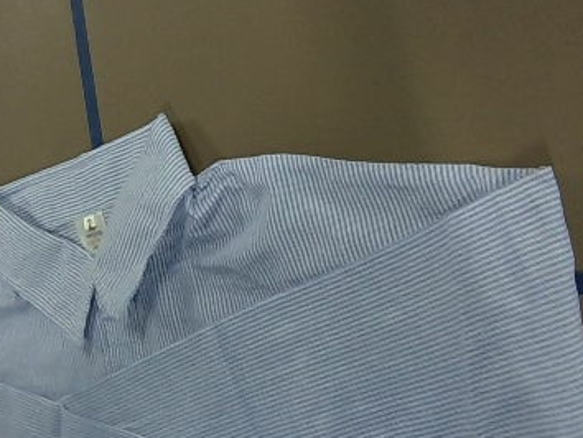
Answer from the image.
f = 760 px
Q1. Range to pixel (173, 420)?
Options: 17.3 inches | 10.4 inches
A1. 17.3 inches

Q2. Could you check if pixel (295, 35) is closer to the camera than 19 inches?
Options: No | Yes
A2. Yes

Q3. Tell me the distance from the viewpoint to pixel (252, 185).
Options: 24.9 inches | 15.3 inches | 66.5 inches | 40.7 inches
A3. 15.3 inches

